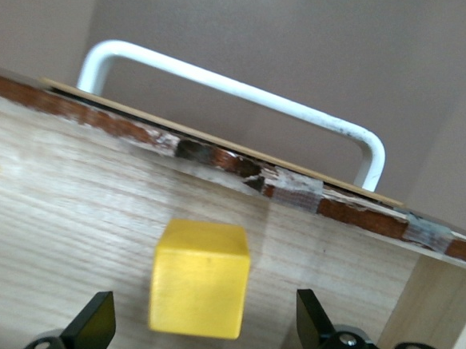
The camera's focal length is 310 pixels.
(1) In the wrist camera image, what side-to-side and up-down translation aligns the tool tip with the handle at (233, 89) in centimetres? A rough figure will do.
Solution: right 1, then up 11
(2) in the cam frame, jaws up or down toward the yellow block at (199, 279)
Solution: up
